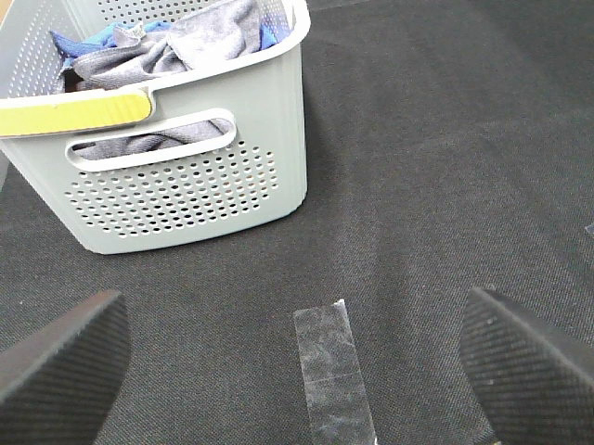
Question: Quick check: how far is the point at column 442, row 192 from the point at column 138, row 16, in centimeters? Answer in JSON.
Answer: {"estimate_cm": 45.3}

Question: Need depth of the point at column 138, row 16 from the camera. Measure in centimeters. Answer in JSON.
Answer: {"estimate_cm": 61.3}

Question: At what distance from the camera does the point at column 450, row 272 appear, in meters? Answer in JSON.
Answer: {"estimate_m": 0.404}

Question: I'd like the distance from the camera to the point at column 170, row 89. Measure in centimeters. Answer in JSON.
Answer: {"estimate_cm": 30.0}

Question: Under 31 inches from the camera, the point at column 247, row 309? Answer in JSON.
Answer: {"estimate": true}

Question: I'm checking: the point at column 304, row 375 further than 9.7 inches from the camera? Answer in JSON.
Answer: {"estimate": true}

